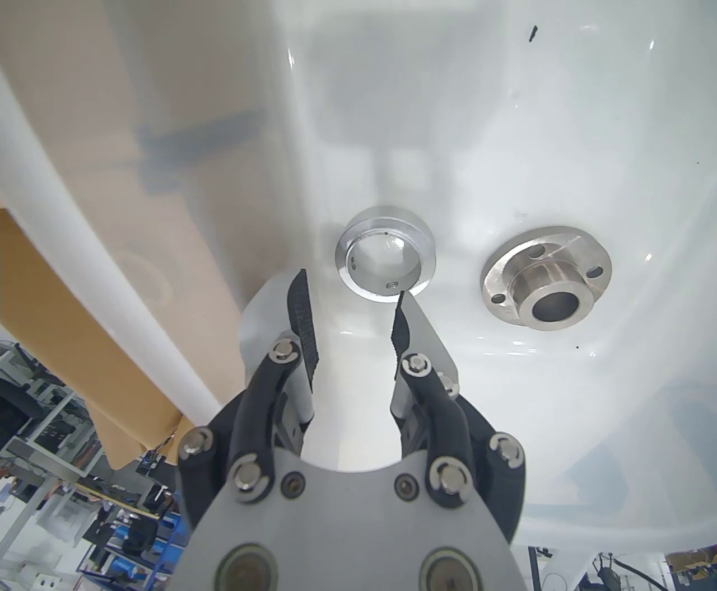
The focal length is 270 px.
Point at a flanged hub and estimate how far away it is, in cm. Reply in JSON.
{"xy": [504, 280], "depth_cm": 12.9}
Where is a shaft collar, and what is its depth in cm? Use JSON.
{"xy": [391, 220], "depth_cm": 12.4}
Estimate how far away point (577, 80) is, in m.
0.083
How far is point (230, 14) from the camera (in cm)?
7.6
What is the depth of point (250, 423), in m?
0.068
